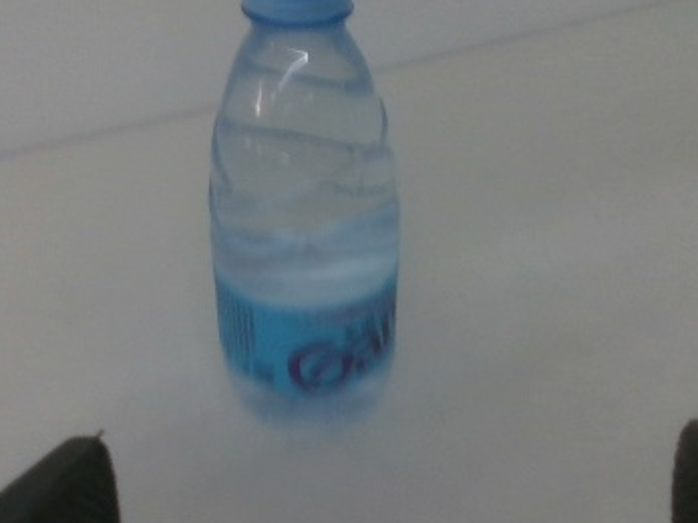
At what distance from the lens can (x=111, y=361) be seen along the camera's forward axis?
1.222 feet

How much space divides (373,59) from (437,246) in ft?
0.631

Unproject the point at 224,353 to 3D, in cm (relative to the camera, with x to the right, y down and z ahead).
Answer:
(-4.7, 3.4, 34.2)

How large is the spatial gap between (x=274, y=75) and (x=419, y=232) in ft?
0.673

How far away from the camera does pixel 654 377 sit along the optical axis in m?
0.372

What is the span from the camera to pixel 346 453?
335 mm

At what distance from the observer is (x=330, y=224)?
11.42 inches

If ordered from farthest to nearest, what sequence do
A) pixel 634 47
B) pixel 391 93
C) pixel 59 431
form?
1. pixel 634 47
2. pixel 391 93
3. pixel 59 431

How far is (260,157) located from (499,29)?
39.9 cm

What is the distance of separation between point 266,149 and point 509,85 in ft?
1.182

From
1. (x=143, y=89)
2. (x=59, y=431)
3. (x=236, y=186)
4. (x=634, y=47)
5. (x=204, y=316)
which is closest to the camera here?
(x=236, y=186)

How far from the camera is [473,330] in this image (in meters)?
0.395

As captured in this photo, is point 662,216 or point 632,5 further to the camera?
point 632,5

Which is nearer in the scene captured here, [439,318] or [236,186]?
[236,186]

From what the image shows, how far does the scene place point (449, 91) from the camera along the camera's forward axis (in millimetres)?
590

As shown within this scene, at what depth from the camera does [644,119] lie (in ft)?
1.847

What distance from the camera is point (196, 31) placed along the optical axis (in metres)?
0.521

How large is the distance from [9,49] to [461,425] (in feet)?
1.007

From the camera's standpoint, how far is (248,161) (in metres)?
0.278

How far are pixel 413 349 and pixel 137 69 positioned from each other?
0.804 ft

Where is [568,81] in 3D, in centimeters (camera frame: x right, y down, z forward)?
(14.6, -12.0, 60.7)

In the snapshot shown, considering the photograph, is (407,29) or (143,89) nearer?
(143,89)

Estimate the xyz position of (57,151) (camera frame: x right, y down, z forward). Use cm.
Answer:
(-16.2, -6.1, 51.0)
